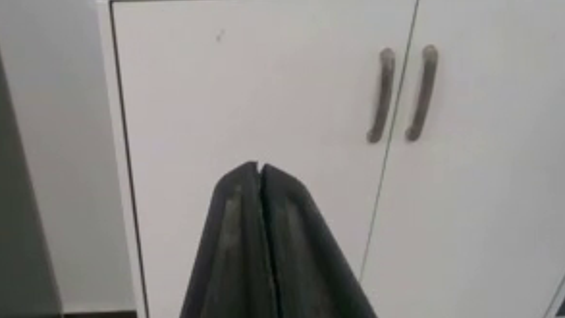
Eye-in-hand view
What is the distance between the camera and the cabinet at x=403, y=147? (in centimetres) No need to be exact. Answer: The camera is 60 centimetres from the cabinet at x=403, y=147.
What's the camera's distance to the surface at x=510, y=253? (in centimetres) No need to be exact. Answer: Looks like 71 centimetres.
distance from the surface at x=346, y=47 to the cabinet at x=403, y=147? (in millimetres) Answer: It comes to 121 millimetres.
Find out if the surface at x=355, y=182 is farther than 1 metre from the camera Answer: no
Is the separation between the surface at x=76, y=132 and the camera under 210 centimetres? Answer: yes
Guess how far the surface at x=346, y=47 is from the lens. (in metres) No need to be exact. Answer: About 0.53 metres.
